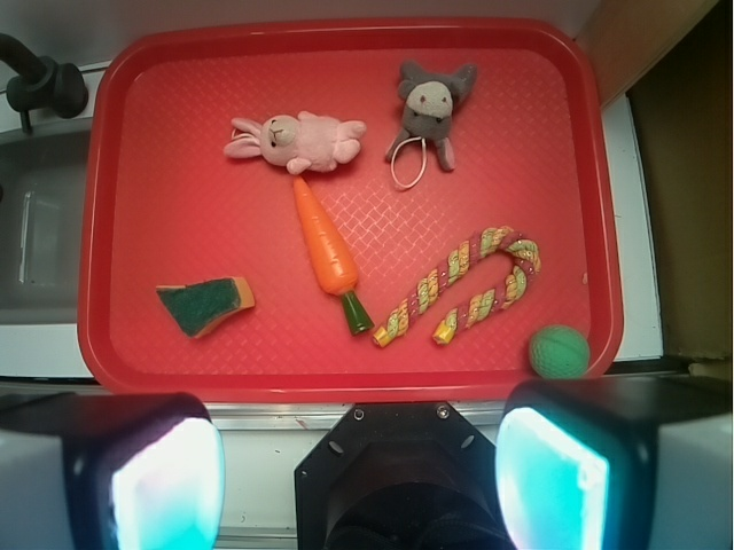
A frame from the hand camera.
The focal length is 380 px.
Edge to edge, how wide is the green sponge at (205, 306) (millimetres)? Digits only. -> 37
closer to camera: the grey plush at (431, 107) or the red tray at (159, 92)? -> grey plush
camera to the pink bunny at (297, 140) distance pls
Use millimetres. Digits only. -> 280
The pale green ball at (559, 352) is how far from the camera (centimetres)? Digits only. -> 26
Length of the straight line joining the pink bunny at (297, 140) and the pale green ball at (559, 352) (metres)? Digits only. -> 0.24
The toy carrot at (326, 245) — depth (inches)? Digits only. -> 11
